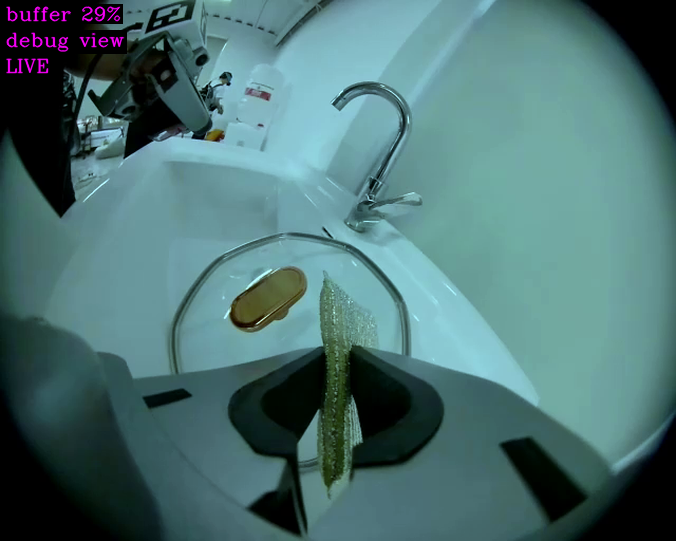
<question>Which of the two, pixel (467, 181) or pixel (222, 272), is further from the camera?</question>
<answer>pixel (467, 181)</answer>
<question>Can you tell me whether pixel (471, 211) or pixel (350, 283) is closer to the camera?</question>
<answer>pixel (350, 283)</answer>
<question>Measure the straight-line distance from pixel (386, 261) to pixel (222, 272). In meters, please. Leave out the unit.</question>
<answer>0.299</answer>
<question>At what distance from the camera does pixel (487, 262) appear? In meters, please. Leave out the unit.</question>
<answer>0.306</answer>
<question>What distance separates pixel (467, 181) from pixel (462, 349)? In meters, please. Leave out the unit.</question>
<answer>0.396</answer>
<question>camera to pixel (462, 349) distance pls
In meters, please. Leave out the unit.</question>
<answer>0.213</answer>
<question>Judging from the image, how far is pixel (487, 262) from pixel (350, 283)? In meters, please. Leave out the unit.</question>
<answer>0.346</answer>
